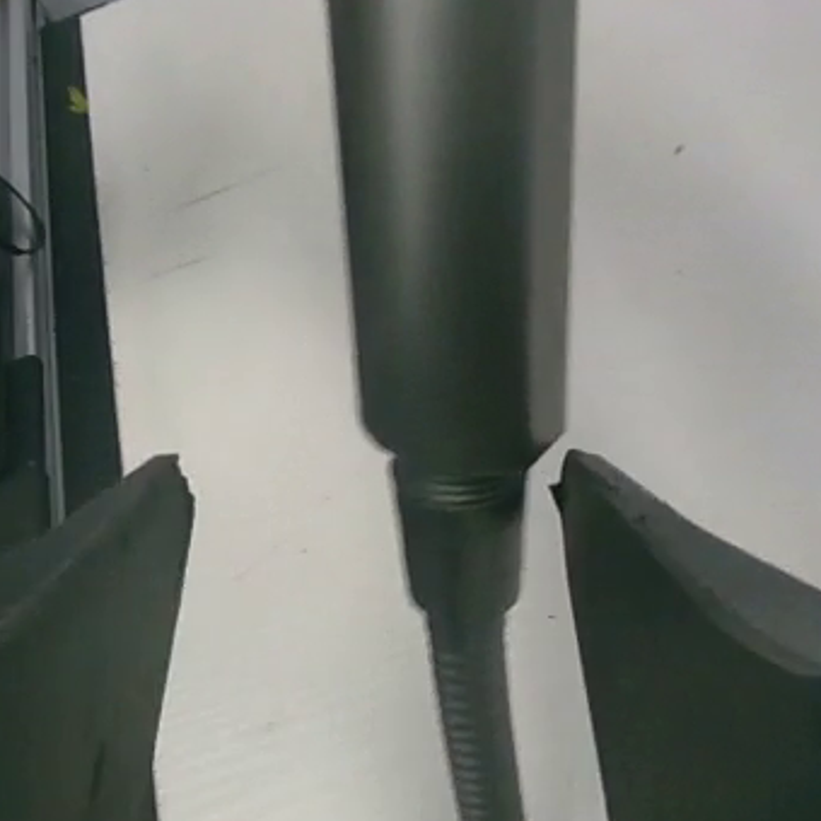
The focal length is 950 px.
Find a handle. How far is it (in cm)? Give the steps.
Pixel: (445, 90)
Edges: (339, 126), (571, 126)
Size in pixels = 571 - 339 = 232 px
True size ~ 2.8 cm
Depth = focal length * true size / size in pixels = 950 * 2.8 / 232 = 11.5 cm
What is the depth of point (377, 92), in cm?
11.2
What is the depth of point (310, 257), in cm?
43.5
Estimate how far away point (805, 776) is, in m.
0.064
